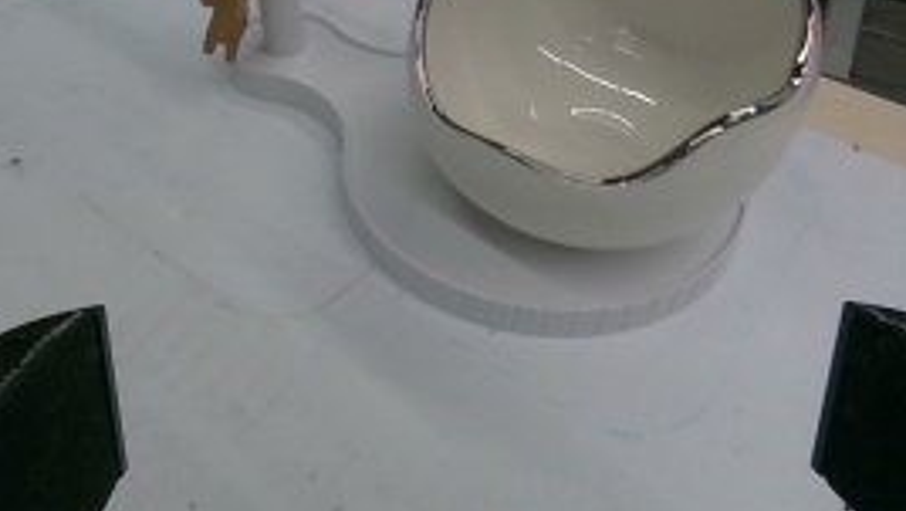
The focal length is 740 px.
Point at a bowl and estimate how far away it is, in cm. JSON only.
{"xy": [613, 45], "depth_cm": 29.4}
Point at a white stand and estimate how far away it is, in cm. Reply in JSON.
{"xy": [515, 282], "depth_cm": 26.5}
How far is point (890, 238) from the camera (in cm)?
29.7
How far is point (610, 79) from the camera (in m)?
0.300
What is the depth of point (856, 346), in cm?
8.8
